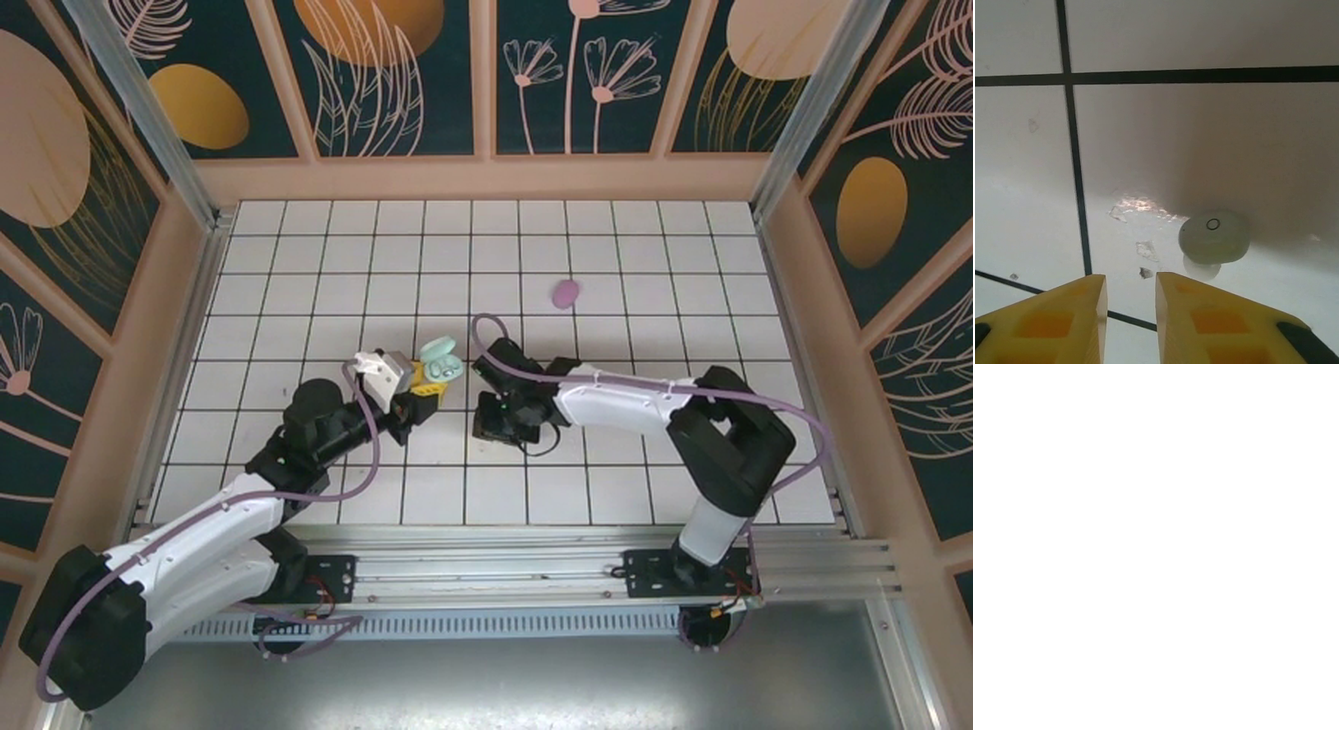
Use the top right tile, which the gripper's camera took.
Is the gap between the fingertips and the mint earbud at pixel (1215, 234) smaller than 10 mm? No
